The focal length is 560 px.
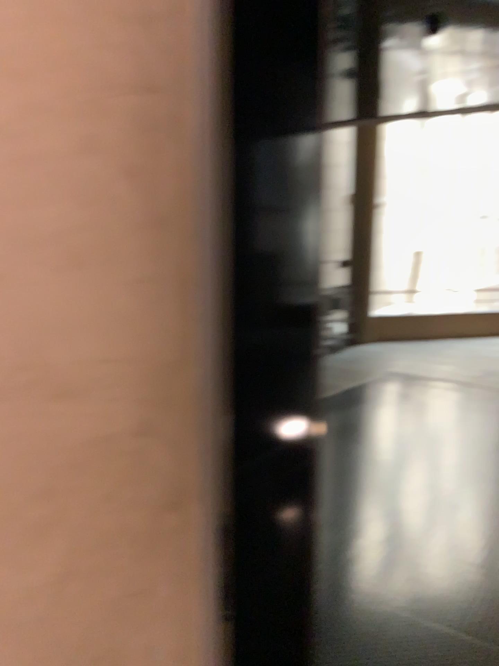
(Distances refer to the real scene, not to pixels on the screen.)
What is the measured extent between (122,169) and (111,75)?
0.34 feet

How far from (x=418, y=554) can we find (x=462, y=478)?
3.51 feet

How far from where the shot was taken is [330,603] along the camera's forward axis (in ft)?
8.09

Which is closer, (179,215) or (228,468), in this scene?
(179,215)

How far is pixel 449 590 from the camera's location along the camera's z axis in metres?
2.60

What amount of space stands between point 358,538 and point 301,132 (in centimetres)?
261

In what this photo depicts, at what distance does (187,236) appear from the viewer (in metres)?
0.75

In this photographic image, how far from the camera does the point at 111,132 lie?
65cm

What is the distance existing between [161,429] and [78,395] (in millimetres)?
133

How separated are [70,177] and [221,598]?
0.65 m

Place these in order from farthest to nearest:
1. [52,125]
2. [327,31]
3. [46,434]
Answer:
[327,31]
[46,434]
[52,125]

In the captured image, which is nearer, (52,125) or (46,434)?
(52,125)

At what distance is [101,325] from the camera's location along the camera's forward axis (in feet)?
2.22

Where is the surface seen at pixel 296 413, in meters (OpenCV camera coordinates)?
(0.08, 0.15, 1.04)

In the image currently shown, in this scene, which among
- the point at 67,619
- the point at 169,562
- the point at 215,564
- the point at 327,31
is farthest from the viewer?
the point at 327,31

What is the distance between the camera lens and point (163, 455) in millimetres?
766

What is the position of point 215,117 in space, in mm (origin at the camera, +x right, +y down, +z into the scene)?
(-45, -279, 732)

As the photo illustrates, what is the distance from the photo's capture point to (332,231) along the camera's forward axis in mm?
1050

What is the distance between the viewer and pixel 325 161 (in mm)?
1008

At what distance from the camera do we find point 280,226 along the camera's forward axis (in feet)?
3.18

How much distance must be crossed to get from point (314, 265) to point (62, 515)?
0.60 meters

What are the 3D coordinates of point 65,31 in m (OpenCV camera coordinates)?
(-0.20, -0.32, 0.61)

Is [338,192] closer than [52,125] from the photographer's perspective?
No
